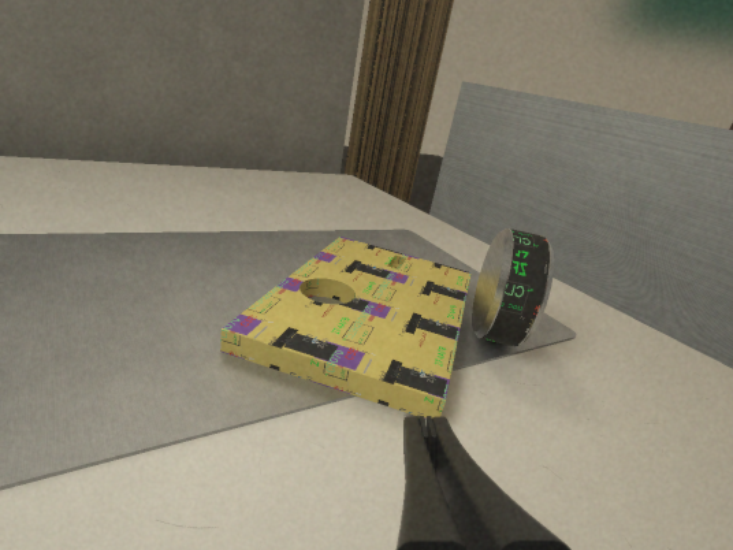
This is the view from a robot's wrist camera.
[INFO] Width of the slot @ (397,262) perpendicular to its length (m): 0.012
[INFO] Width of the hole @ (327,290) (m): 0.042
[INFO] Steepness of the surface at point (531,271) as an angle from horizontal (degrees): 50
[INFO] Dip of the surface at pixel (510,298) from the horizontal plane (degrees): 79
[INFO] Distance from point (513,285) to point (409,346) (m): 0.080
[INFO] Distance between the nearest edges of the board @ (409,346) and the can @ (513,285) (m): 0.006
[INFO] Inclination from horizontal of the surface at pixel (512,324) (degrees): 75
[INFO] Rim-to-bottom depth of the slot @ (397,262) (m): 0.008
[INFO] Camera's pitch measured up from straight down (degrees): 67
